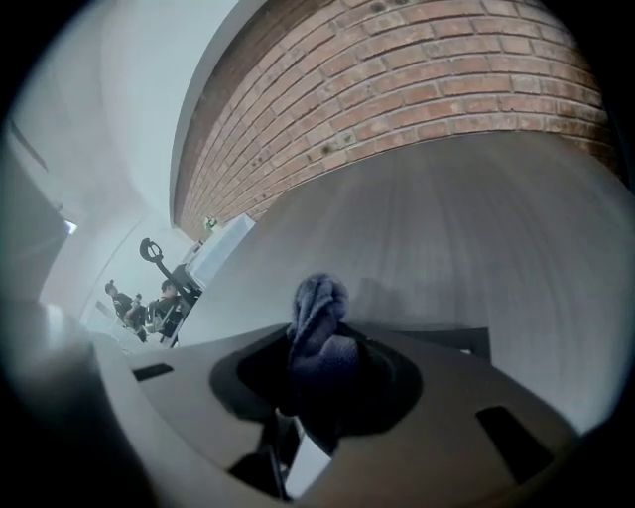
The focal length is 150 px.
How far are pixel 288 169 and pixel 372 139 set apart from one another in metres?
0.404

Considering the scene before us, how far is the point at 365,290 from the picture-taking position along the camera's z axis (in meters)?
0.170

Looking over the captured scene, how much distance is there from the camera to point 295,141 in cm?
53.7

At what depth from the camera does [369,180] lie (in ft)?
1.162

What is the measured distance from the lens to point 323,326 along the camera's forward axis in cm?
8.8

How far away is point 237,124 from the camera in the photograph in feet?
1.782

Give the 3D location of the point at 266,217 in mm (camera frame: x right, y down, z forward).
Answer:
(-207, -141, 610)

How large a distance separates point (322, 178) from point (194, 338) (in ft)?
2.260

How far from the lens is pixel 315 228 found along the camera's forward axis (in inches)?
12.98

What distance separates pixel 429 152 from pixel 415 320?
42.8cm

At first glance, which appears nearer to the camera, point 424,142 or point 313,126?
point 424,142

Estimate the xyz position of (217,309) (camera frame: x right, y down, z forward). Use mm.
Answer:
(-247, 147, 326)

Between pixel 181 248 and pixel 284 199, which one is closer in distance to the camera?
pixel 284 199

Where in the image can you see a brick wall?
(418, 89)

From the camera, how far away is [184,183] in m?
1.159

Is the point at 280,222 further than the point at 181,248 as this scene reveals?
No

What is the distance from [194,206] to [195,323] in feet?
5.748

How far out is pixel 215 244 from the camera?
3.102 ft
